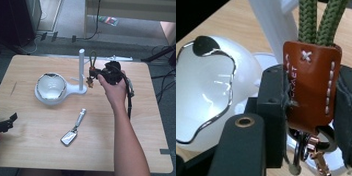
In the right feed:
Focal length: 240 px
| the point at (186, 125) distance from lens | 31 centimeters |
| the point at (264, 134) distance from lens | 7 centimeters |
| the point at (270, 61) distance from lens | 36 centimeters |
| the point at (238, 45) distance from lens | 27 centimeters |
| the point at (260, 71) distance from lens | 27 centimeters |
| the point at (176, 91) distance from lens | 32 centimeters |
